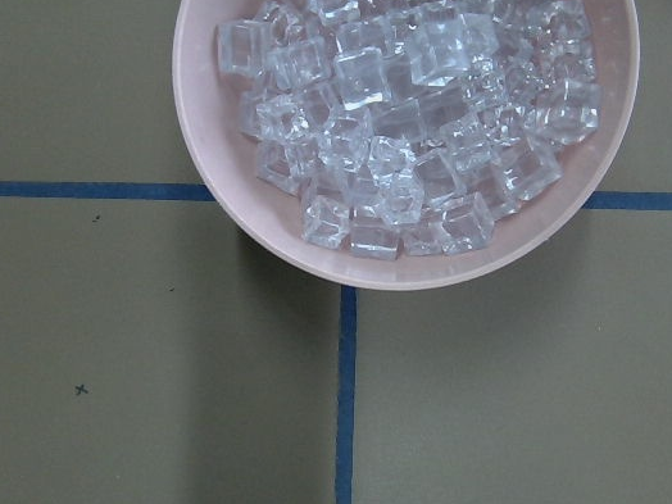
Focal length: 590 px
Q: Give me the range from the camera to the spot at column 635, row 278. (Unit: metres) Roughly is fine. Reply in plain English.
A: Measured from the camera, the spot at column 635, row 278 is 0.33 m away.
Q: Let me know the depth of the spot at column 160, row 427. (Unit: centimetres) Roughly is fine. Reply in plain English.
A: Seen from the camera, the spot at column 160, row 427 lies at a depth of 37 cm.
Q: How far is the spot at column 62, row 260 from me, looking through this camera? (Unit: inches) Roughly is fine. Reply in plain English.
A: The depth of the spot at column 62, row 260 is 15 in.
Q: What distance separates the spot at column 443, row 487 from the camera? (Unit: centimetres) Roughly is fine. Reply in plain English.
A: The z-distance from the camera to the spot at column 443, row 487 is 35 cm.
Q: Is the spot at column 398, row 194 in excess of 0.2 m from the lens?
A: yes
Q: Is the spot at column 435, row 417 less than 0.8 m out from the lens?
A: yes
